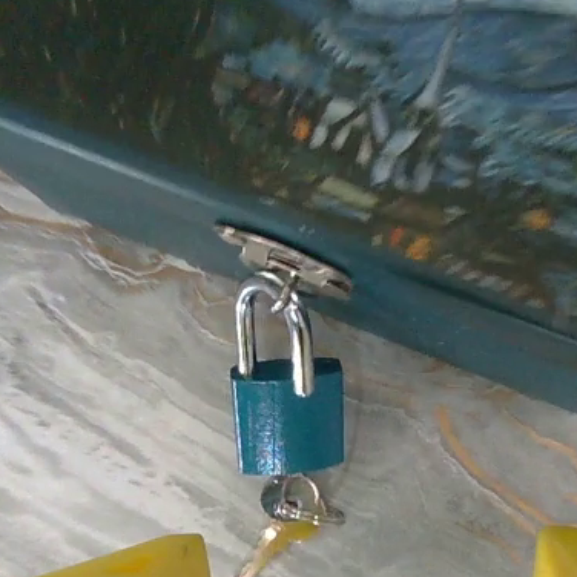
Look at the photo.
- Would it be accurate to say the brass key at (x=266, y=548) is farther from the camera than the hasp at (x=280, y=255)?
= yes
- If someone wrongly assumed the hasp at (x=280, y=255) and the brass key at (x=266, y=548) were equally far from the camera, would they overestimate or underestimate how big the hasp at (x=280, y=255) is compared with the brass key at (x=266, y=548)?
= overestimate
